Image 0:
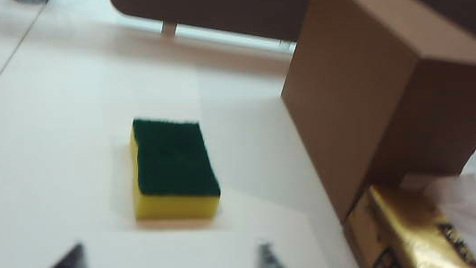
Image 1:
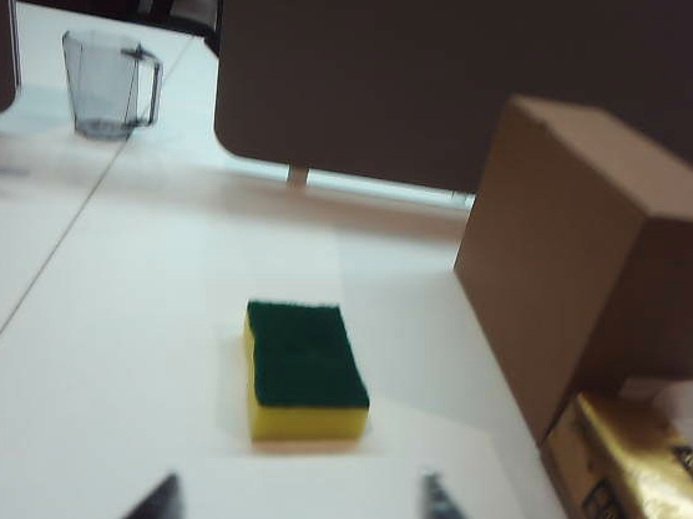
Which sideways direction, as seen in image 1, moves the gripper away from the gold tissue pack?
left
